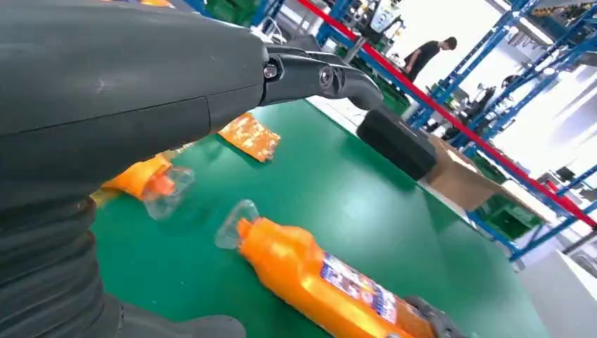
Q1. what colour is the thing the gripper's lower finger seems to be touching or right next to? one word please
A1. orange

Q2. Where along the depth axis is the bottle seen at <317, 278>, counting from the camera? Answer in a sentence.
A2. I'd estimate 297 mm.

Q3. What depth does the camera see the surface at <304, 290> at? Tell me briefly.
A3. Approximately 290 mm.

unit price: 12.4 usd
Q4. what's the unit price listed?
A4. the unit price is 12.4 usd.

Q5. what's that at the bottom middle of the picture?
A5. an orange bottle-like container with a label

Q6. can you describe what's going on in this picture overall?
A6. a black robotic gripper is reaching over a green work surface with some orange packaged items on it. behind it there's a bright workshop-like space with blue metal racks, a red rail and a person in a dark top. the whole view is tilted.

